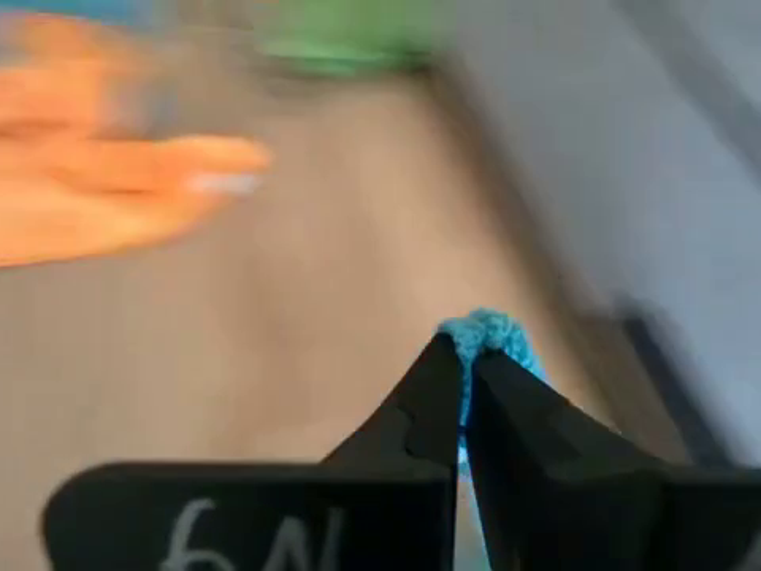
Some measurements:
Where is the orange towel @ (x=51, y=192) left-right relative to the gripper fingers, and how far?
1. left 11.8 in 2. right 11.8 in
1
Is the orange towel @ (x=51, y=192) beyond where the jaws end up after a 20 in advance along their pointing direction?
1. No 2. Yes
1
